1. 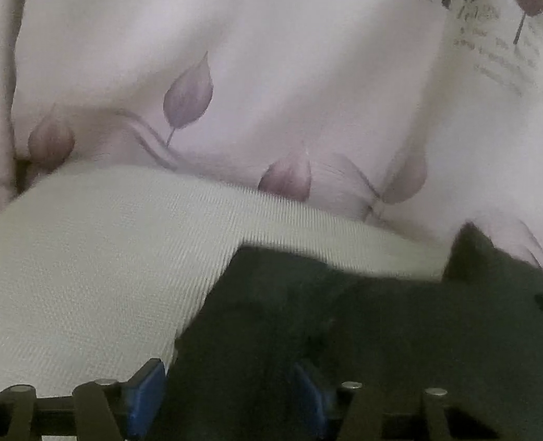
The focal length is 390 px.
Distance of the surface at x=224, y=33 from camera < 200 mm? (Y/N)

N

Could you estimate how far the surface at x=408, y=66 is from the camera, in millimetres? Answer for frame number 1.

375 mm

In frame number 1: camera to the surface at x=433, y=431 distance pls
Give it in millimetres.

70 mm

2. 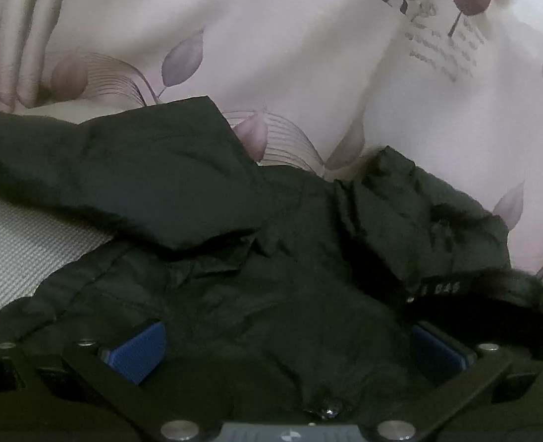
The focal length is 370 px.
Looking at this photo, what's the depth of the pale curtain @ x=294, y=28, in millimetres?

439 mm

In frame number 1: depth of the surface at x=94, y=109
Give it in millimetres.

391 mm

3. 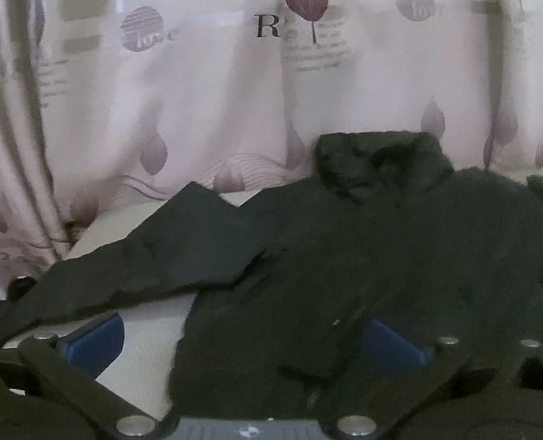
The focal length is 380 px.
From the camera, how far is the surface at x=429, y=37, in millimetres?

577 mm

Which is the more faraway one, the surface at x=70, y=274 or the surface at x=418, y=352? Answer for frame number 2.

the surface at x=70, y=274

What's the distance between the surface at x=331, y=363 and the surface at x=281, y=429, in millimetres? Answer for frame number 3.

246 mm

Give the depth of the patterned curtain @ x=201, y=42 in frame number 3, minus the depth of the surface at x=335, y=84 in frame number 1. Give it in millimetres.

174 mm

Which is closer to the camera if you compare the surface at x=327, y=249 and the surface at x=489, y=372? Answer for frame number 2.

the surface at x=489, y=372

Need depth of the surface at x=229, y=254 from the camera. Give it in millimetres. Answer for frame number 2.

219 mm

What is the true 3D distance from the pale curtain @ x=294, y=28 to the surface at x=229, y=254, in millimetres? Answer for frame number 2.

355 mm

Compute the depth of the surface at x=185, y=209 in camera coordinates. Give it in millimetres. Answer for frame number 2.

214 mm

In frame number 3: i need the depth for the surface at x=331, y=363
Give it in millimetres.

288 mm

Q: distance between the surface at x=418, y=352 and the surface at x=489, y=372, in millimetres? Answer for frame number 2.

47 mm

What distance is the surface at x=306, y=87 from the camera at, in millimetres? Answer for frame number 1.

403 mm

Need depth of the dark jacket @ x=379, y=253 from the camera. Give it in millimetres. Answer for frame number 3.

416 mm

